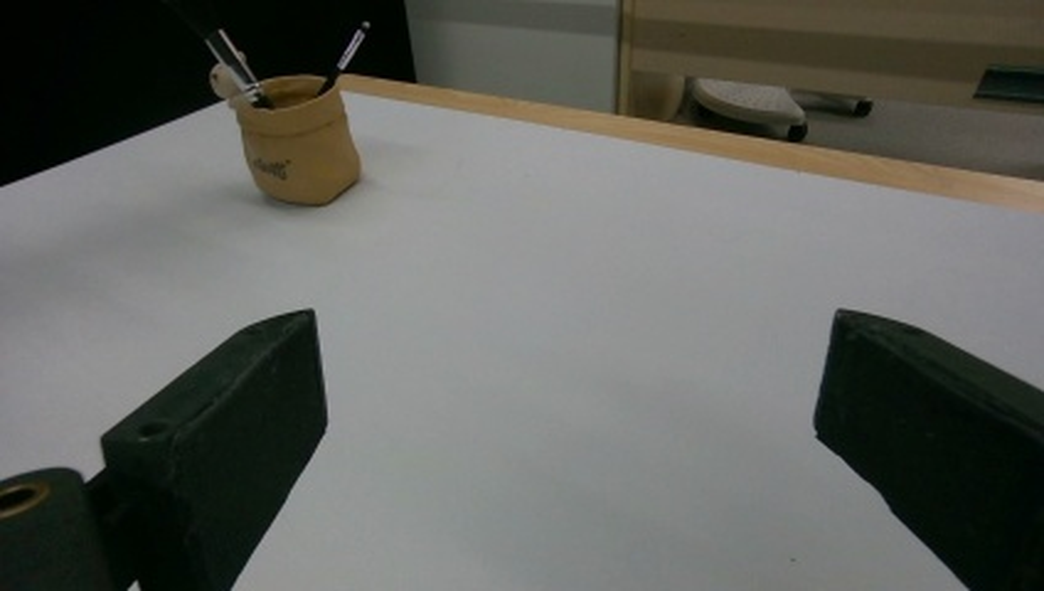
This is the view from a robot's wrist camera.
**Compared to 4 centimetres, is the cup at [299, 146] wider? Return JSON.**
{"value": true}

